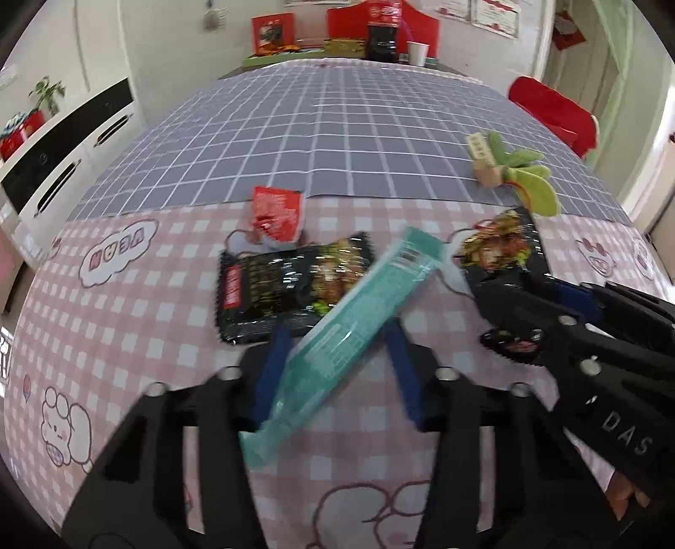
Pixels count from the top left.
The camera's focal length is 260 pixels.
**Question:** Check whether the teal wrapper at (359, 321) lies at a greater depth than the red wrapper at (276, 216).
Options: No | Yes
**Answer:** No

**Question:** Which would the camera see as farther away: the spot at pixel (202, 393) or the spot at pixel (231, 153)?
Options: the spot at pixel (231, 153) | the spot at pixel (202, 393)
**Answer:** the spot at pixel (231, 153)

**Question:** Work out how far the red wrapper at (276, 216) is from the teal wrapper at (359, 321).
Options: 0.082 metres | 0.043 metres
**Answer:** 0.082 metres

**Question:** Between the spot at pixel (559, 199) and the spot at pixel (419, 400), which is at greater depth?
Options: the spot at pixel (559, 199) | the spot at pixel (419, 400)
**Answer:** the spot at pixel (559, 199)

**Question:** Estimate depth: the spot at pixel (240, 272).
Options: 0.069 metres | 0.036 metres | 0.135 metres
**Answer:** 0.135 metres

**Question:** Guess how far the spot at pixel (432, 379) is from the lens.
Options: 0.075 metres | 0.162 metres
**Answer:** 0.075 metres

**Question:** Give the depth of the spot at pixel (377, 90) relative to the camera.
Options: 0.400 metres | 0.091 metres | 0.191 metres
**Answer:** 0.400 metres

